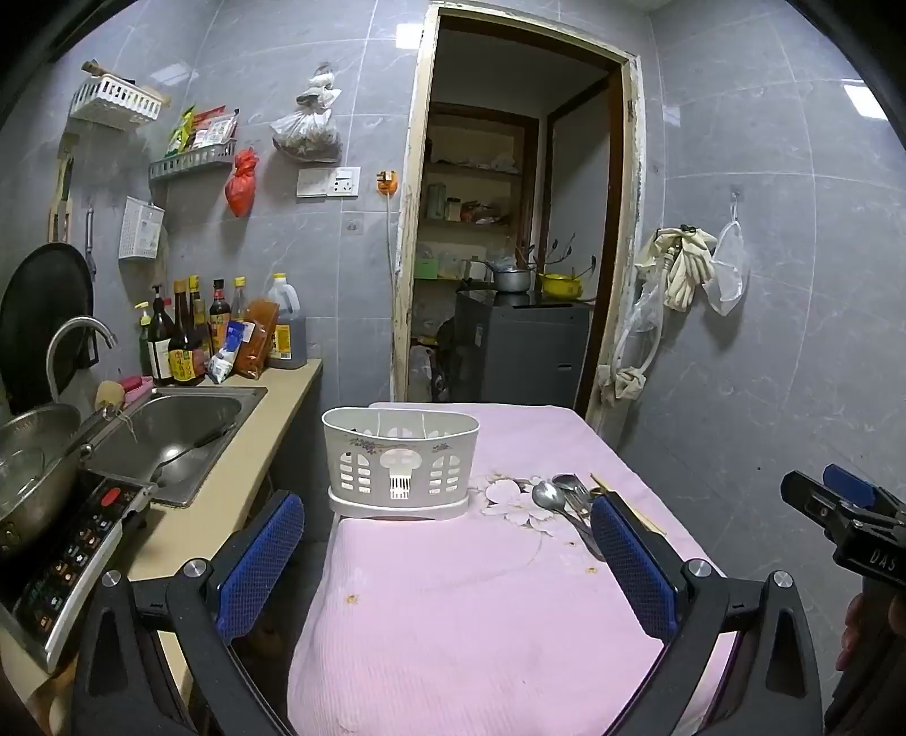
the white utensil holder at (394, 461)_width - 17.3 cm
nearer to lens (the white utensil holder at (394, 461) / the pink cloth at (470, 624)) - the pink cloth
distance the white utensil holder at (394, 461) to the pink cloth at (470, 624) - 19.7 cm
